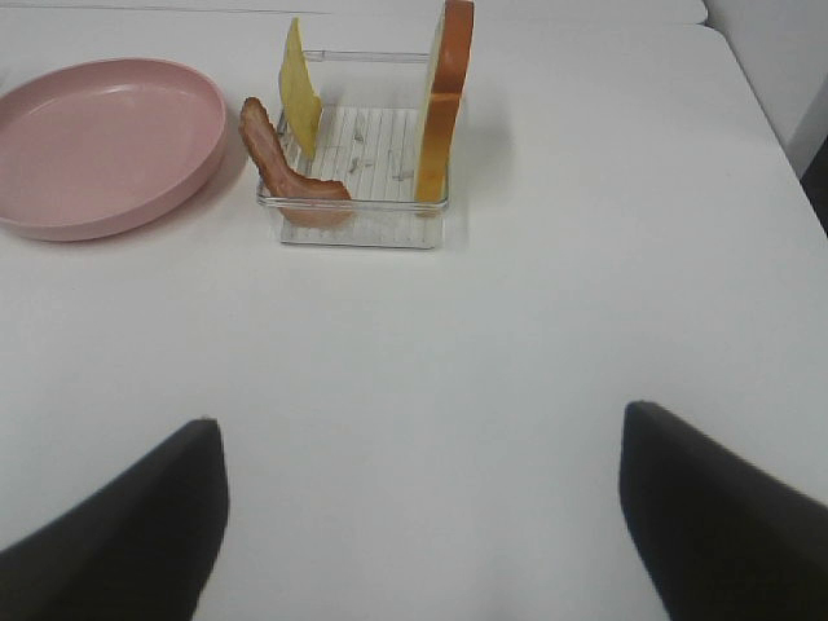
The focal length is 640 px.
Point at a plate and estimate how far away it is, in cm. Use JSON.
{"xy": [110, 142], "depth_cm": 54.3}
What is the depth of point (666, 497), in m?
0.10
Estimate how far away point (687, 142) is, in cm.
55.2
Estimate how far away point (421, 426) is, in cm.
38.3
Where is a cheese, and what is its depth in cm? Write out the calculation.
Pixel: (300, 102)
Opposite edges: (285, 44), (315, 153)
Size in pixels = sqrt((315 - 285)**2 + (153 - 44)**2) = 113 px
True size ~ 8.8 cm
Depth = focal length * true size / size in pixels = 640 * 8.8 / 113 = 49.8 cm
